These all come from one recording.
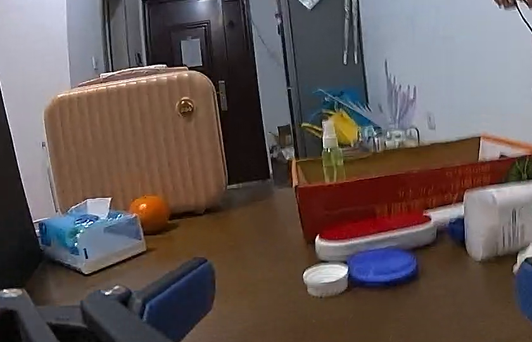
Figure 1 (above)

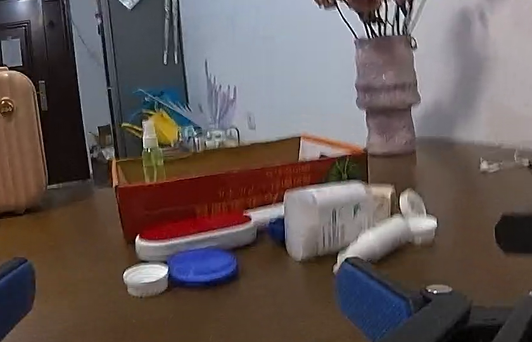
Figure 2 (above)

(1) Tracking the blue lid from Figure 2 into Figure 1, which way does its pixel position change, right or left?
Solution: right
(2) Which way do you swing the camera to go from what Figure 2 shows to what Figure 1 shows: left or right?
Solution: left
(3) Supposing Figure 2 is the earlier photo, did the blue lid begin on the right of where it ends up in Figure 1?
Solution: no
